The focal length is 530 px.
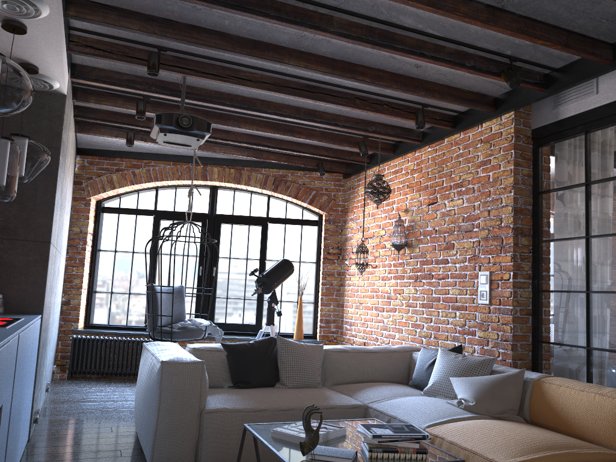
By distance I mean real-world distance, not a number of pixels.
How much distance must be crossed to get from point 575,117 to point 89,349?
17.8ft

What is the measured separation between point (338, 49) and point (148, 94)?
1.64 m

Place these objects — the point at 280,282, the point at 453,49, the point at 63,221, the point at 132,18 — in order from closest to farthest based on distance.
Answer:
the point at 132,18 → the point at 453,49 → the point at 63,221 → the point at 280,282

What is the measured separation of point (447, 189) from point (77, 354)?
447 cm

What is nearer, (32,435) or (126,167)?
(32,435)

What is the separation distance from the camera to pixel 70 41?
11.7 feet

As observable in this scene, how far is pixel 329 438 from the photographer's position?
8.16 feet

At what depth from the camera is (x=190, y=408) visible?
10.2 feet

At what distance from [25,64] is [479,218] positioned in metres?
3.48

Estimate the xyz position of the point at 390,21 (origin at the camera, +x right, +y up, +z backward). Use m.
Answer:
(0.49, 1.28, -3.21)

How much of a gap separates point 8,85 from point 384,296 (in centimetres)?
426

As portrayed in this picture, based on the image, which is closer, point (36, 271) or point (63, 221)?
point (36, 271)

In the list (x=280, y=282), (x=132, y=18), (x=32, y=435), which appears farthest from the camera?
(x=280, y=282)

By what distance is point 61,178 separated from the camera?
165 inches

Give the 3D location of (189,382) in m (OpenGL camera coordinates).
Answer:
(-0.69, -0.86, -3.12)

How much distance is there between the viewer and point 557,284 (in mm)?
3861

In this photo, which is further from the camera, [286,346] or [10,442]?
[286,346]

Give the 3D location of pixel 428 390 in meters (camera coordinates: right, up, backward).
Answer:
(0.84, -1.09, -3.75)

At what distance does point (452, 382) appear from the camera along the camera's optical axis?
357 centimetres

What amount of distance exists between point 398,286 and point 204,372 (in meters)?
2.75

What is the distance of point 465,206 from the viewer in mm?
4579

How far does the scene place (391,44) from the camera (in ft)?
10.9

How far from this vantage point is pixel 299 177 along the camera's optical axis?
268 inches
